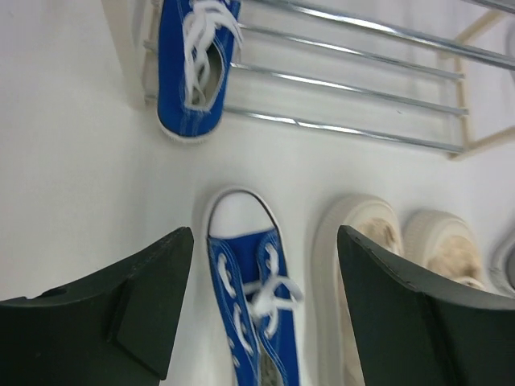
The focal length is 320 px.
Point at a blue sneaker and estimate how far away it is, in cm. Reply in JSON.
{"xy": [199, 30], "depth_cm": 28.3}
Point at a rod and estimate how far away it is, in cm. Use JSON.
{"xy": [412, 36], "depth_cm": 46.8}
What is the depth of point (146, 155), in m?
0.35
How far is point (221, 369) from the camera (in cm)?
32.6
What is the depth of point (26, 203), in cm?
31.5
